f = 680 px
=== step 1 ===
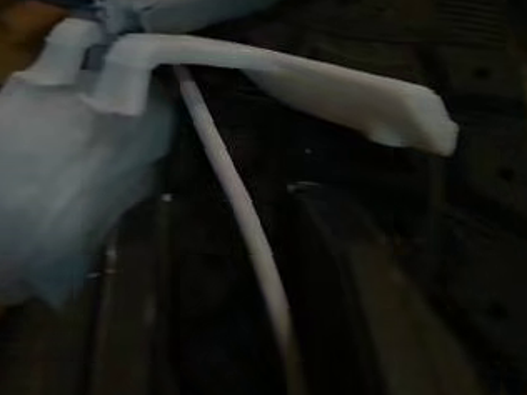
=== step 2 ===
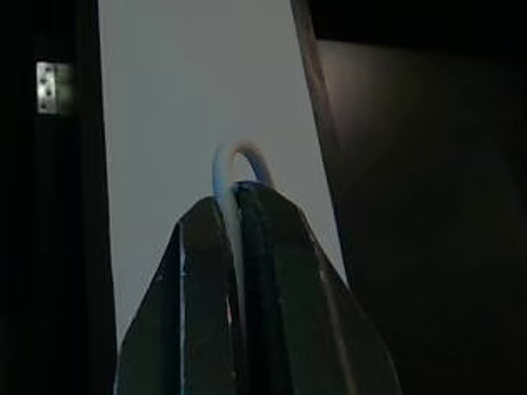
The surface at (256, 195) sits 0.101 m from the camera.
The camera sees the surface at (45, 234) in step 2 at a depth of 0.832 m.
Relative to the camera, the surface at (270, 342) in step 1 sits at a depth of 0.092 m.
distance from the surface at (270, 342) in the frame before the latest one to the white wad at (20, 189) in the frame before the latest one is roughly 0.038 m
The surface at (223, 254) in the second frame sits 0.089 m from the camera.
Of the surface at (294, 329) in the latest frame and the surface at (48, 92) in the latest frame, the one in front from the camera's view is the surface at (294, 329) in the latest frame.
